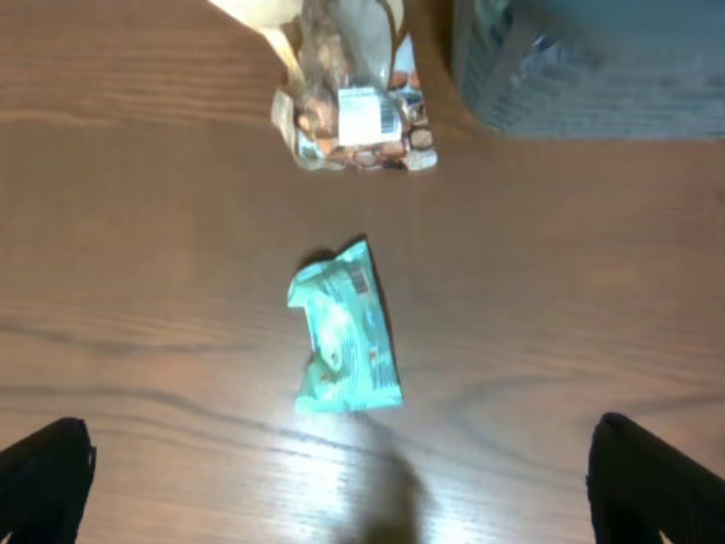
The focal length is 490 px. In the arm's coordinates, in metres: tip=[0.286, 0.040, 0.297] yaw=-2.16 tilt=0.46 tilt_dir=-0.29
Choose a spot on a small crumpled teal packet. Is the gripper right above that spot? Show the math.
Small crumpled teal packet: at (344, 325)
Where the gripper would land: (348, 313)
Offset right in the image ≈ -0.003 m
Offset up in the image ≈ -0.009 m
Image right, in the arm's axes = (cos(yaw), sin(yaw)) = (cos(-2.16), sin(-2.16)) = (-0.556, -0.831)
Image up, in the arm's axes = (-sin(yaw), cos(yaw)) = (0.831, -0.556)
Move = offset right · image right + offset up · image up = -0.003 · (-0.556, -0.831) + (-0.009) · (0.831, -0.556) = (-0.006, 0.007) m
Goal = tip + move = (0.286, 0.040) + (-0.006, 0.007) = (0.280, 0.047) m
Length of the move = √((-0.006)² + 0.007²) = 0.009 m
Lined up (within 0.02 m)? 0.009 < 0.02, so yes
